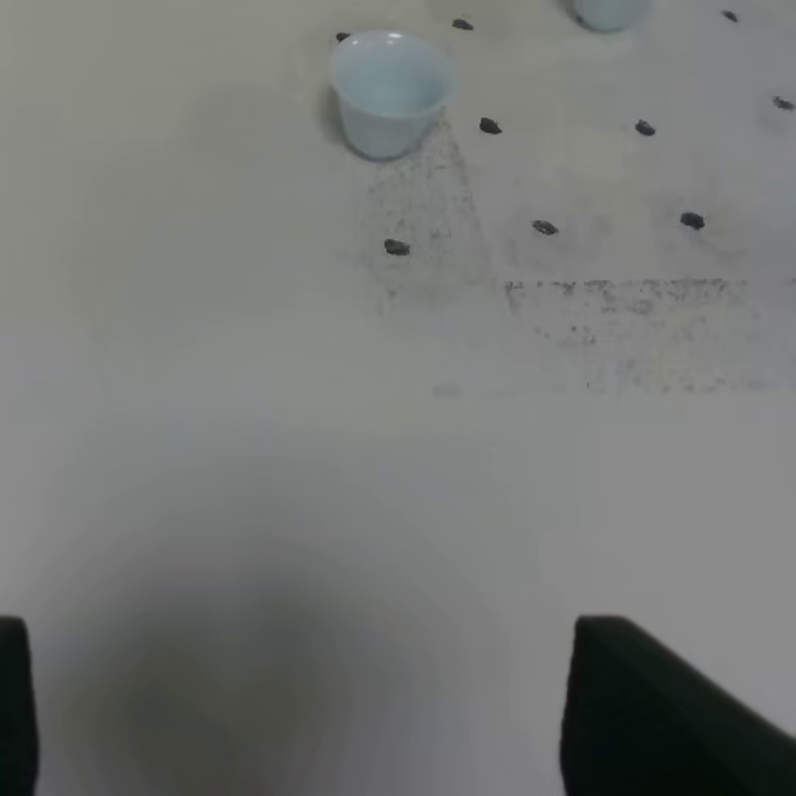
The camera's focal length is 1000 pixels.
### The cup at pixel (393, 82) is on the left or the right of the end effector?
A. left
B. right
B

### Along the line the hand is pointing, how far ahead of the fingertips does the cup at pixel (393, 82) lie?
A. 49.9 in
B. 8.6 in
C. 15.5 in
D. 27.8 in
C

